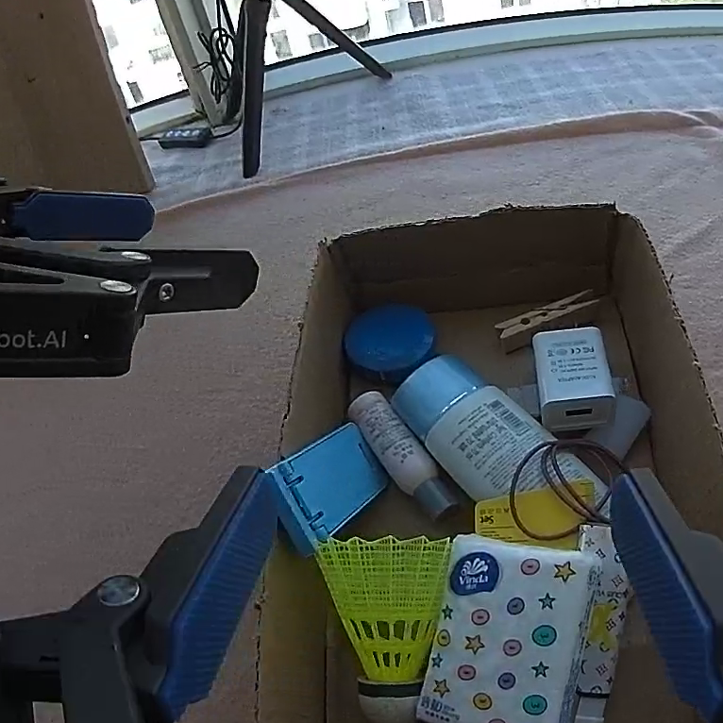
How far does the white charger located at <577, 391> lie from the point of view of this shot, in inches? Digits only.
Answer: 10.2
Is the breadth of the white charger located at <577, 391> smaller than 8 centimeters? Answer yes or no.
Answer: yes
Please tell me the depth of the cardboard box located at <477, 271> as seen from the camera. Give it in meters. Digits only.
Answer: 0.328
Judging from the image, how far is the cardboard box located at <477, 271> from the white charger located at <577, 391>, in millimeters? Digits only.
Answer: 100
